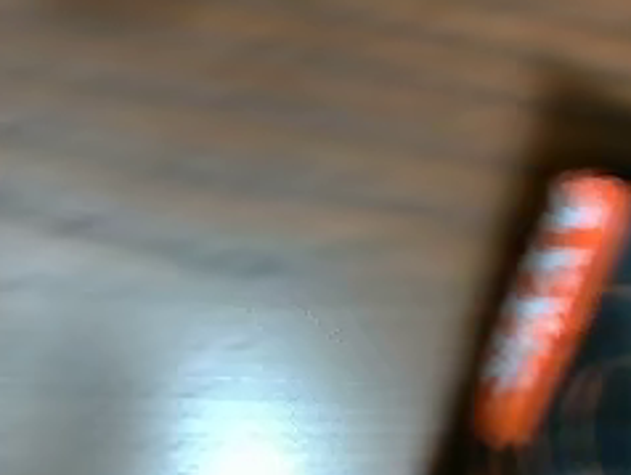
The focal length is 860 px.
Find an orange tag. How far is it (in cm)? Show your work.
Location: (592, 210)
Endpoints: (497, 443), (605, 175)
Span in the image = sqrt((605 - 497)^2 + (443 - 175)^2) = 289 px
Real span ≈ 6.4 cm
Depth = focal length * real span / span in the image = 860 * 6.4 / 289 = 19.0 cm
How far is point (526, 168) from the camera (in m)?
0.199
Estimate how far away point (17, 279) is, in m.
0.183
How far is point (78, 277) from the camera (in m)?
0.185
